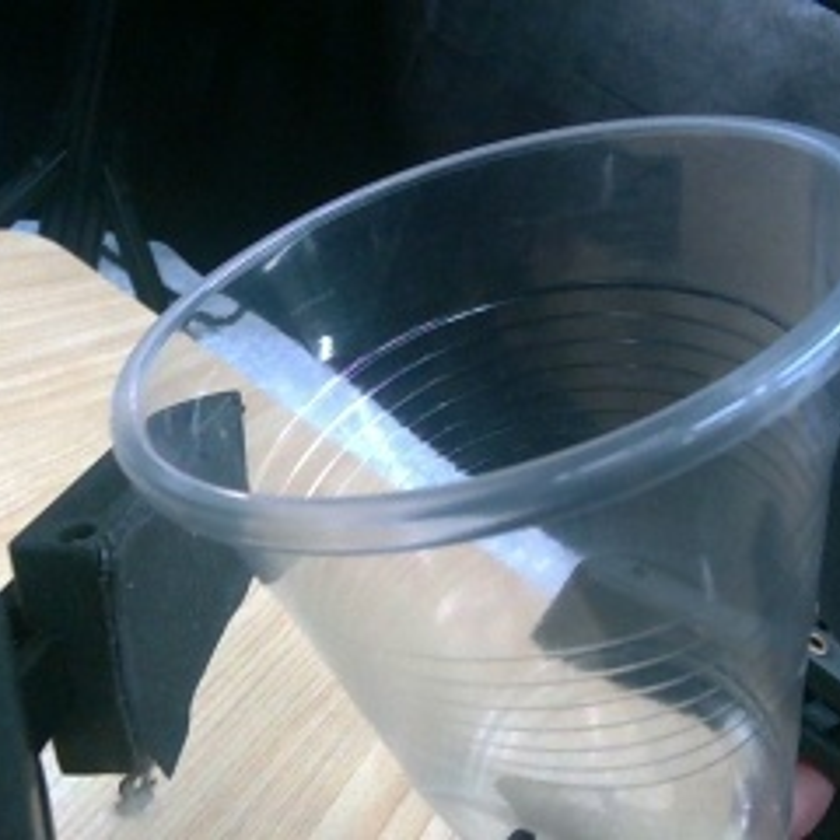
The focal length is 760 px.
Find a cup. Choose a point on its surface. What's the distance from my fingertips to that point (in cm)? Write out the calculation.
Where the fingertips would meet: at (512, 471), depth ≈ 11.4 cm
Cup: at (533, 344), depth ≈ 13.9 cm
Ahead = object depth − fingertip depth = 13.9 − 11.4 = 2.5 cm
Right of the fingertips ≈ 0.6 cm
Down from the fingertips ≈ -2.1 cm
Total distance = √(ahead² + right² + down²) = √(2.5² + 0.6² + (-2.1)²) = 3.3 cm
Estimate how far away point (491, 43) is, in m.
1.07
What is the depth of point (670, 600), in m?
0.07
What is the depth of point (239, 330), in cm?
10.9
